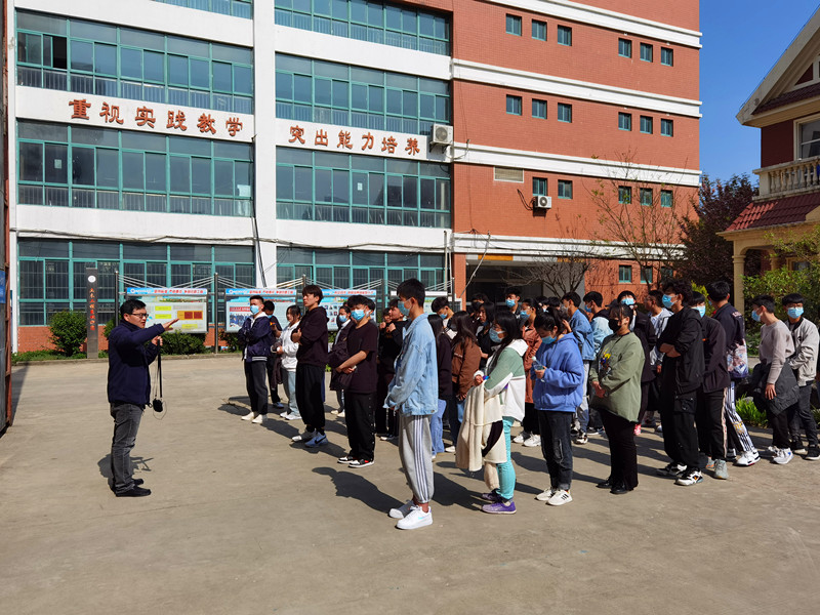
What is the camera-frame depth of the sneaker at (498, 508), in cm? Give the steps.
Edges: (481, 508), (515, 507)
Real size across the view ~ 26.0 cm
Size in the image = sqrt((515 - 481)**2 + (508 - 507)**2) = 34 px
Focal length ~ 640 px
Distance = focal length * real size / size in the image = 640 * 26.0 / 34 = 489.4 cm
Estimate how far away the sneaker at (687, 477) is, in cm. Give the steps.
Edges: (676, 479), (703, 479)
Real size across the view ~ 24.5 cm
Size in the image = 703 - 676 = 27 px
Distance = focal length * real size / size in the image = 640 * 24.5 / 27 = 580.7 cm
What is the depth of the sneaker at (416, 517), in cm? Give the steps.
Edges: (395, 524), (432, 514)
Real size across the view ~ 27.6 cm
Size in the image = sqrt((432 - 395)**2 + (524 - 514)**2) = 38 px
Distance = focal length * real size / size in the image = 640 * 27.6 / 38 = 464.8 cm
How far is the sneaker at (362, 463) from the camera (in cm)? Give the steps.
Edges: (348, 464), (373, 463)
Real size across the view ~ 25.7 cm
Size in the image = sqrt((373 - 348)**2 + (464 - 463)**2) = 25 px
Distance = focal length * real size / size in the image = 640 * 25.7 / 25 = 657.9 cm
